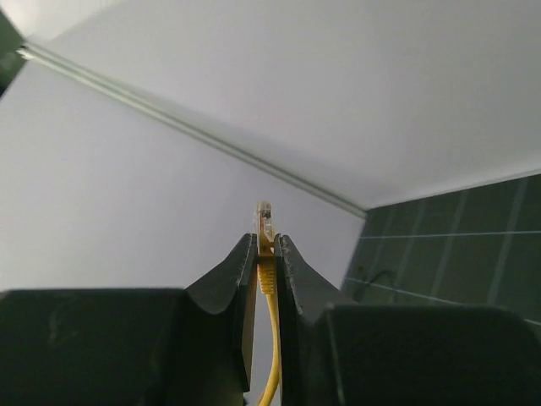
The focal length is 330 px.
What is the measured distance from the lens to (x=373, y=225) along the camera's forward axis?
31.74 inches

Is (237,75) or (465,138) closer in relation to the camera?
(465,138)

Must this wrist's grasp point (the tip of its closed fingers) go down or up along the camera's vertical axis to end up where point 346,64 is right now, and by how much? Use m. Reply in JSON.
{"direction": "up", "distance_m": 0.189}

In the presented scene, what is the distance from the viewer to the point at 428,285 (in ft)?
1.752

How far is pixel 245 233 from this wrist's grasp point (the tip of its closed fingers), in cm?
69.8

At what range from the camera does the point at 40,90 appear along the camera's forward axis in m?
0.778

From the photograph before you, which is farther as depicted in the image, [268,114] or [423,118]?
[268,114]

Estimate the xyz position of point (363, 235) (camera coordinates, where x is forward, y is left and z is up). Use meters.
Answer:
(0.827, -0.230, -0.082)

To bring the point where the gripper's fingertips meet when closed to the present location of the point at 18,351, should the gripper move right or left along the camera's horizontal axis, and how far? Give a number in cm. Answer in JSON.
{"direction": "left", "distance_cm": 2.1}

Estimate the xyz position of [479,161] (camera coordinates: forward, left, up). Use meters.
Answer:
(0.483, -0.306, 0.060)

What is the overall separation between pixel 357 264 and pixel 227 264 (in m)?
0.734

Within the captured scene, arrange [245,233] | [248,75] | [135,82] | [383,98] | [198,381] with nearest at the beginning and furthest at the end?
[198,381] < [383,98] < [248,75] < [135,82] < [245,233]

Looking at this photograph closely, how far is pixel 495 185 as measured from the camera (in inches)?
19.48

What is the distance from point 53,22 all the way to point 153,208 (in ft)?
1.375

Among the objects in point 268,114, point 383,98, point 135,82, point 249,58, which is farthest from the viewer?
point 135,82

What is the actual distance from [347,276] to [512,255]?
17.09 inches

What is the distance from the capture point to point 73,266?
2.467 ft

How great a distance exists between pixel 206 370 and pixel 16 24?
0.930 meters

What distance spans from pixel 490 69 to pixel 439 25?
7.4 centimetres

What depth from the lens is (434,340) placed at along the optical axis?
3.1cm

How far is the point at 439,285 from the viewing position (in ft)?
1.680

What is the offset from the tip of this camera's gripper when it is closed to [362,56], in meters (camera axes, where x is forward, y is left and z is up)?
(0.235, -0.108, 0.189)

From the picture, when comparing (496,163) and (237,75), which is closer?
(496,163)

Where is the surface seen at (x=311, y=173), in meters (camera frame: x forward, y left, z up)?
(0.818, -0.098, 0.071)

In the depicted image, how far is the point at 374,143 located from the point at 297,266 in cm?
50.1

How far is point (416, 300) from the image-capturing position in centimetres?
54.7

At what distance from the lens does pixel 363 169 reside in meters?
0.672
